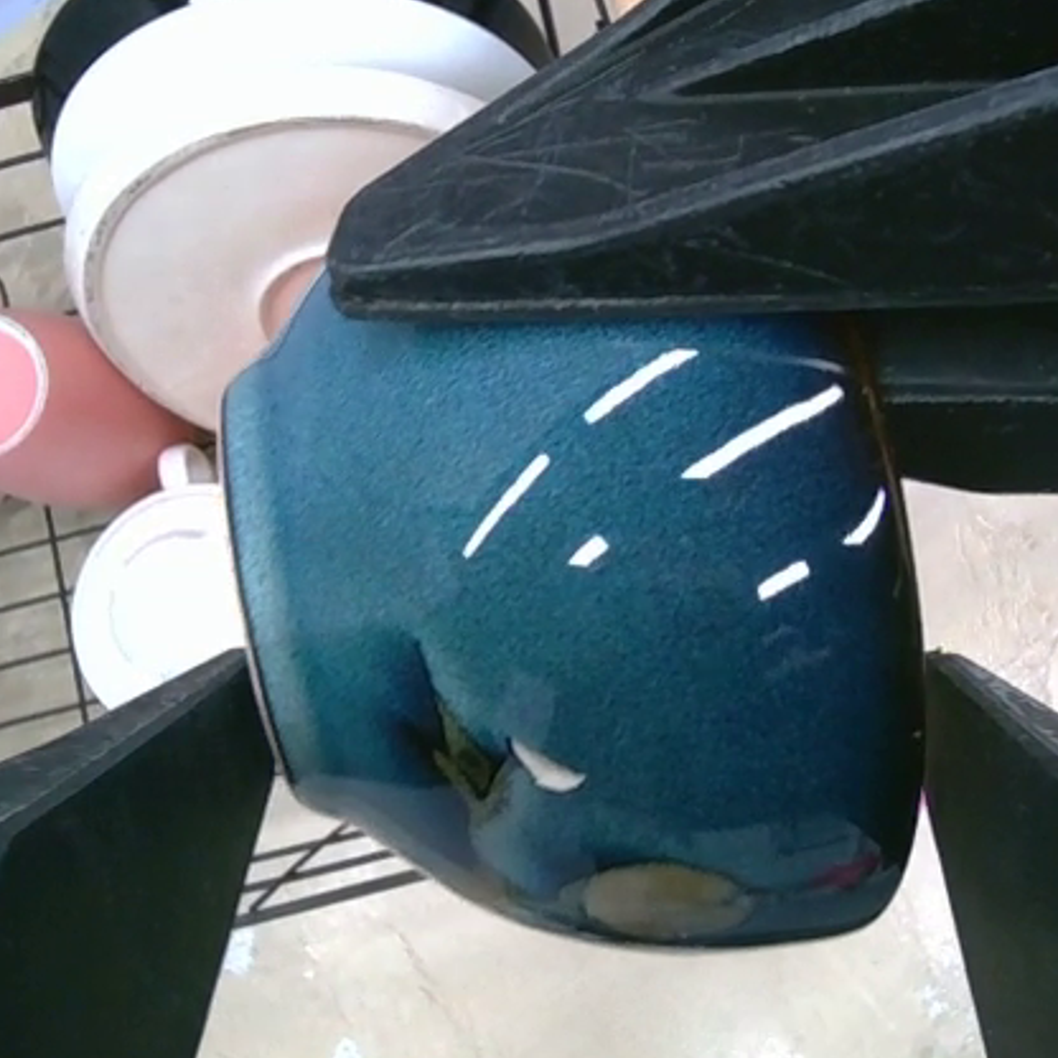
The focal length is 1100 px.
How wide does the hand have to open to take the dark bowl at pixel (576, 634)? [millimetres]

72 millimetres

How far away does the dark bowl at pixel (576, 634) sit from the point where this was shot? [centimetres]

10.6 centimetres

